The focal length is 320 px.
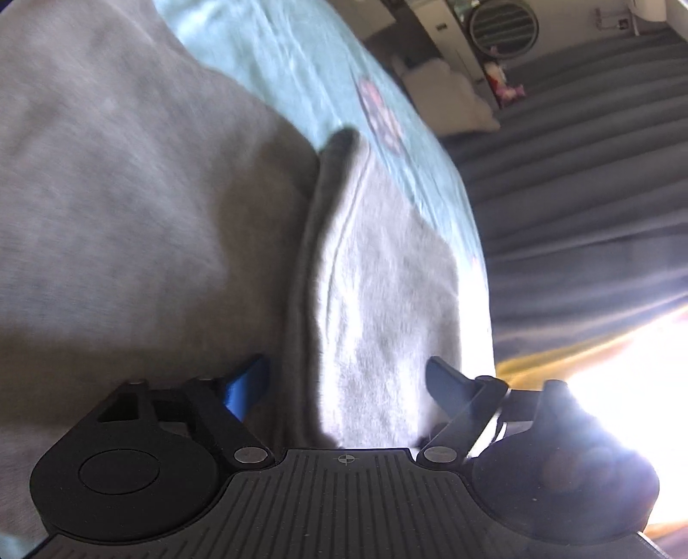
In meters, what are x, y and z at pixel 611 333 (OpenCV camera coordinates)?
(1.015, 0.186, 0.910)

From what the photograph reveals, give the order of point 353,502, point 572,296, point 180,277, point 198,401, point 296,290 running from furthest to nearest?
point 572,296, point 296,290, point 180,277, point 198,401, point 353,502

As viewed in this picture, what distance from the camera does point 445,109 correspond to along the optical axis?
1204mm

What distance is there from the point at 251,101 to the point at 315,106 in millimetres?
105

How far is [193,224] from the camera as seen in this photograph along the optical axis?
0.130 m

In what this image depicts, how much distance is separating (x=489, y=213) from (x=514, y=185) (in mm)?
197

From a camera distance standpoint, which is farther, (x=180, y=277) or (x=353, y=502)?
(x=180, y=277)

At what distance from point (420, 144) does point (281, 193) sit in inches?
16.09

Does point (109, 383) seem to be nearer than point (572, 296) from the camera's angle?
Yes

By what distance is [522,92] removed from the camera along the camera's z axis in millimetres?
1370

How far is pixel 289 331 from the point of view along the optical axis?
144 mm

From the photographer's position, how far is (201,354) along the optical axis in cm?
12.2

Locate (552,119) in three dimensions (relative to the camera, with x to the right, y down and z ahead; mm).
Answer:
(1069, -855, 1250)

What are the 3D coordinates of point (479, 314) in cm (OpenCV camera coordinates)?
(23.4, 5.1, 53.1)

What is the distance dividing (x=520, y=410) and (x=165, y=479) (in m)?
0.093

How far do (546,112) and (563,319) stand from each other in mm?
1087

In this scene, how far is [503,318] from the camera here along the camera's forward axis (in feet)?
3.821

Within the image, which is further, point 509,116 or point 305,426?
point 509,116

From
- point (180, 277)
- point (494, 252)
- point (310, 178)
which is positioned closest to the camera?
point (180, 277)

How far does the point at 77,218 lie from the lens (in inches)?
3.32

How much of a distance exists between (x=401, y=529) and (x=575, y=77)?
212.4 cm

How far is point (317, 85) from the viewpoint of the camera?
0.851 ft

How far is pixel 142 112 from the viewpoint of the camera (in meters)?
0.110
